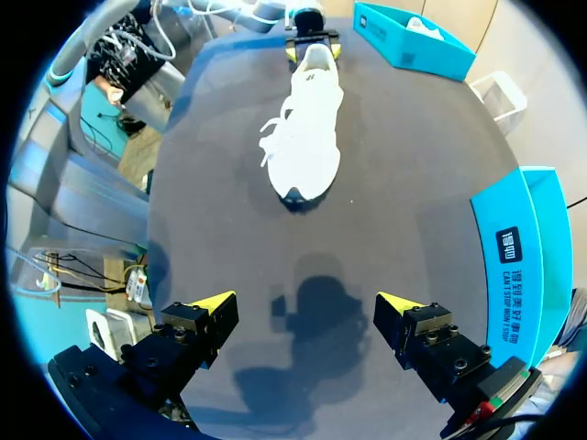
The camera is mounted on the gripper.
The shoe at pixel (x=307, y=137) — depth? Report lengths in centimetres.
I'd estimate 25.0 centimetres.
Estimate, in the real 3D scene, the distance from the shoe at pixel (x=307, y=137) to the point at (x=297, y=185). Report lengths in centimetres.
Estimated: 7.0 centimetres.
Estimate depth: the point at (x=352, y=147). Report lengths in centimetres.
Estimated at 30.6 centimetres.
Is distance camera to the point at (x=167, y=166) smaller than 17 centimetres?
No
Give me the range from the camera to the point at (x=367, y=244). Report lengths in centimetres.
That's 26.9 centimetres.
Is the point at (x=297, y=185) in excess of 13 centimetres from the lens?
Yes
